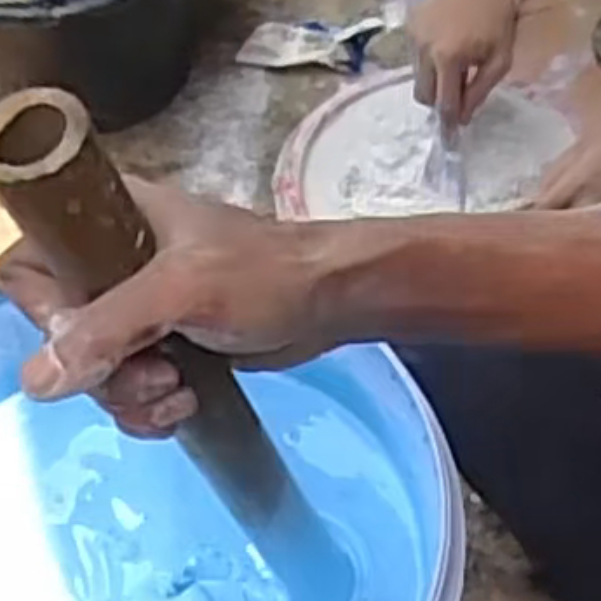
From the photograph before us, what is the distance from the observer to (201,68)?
1219mm

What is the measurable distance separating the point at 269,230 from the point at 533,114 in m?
0.796

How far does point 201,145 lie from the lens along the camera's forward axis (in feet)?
3.813

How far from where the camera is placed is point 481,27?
1.001 m

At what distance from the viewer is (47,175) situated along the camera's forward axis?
328 mm

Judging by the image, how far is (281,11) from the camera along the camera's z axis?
126.8cm

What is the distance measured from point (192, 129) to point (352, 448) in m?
0.649

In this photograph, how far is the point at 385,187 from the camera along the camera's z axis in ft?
3.552

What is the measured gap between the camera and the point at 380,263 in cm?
39.7

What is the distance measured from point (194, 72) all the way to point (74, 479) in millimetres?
693

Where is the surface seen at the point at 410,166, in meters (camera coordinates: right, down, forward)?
(0.106, -0.127, 1.083)

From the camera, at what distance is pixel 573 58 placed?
122.4 centimetres

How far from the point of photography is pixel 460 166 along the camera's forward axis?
1065mm

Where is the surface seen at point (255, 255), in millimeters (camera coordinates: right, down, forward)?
(-15, -15, 375)

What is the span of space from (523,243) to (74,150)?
0.173m

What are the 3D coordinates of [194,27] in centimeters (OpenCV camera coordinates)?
(-11.2, -29.1, 124.7)
